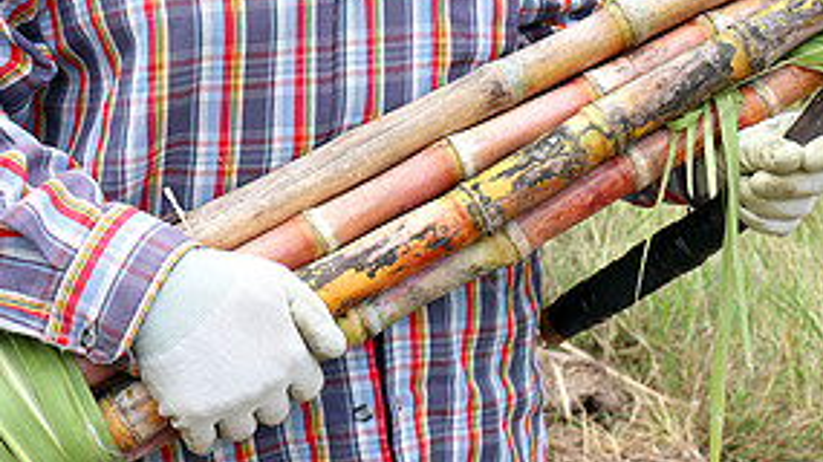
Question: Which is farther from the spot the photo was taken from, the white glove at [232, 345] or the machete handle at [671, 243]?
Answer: The machete handle is the more distant one.

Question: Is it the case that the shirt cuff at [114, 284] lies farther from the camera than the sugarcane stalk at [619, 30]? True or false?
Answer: False

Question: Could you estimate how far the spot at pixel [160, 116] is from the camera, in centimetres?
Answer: I'd estimate 134.3 cm.

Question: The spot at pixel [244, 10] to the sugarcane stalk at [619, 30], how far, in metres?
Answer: It comes to 0.265 m.

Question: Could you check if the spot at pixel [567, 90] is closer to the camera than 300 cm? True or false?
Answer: True

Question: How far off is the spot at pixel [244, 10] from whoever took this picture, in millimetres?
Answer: 1342 mm or so.

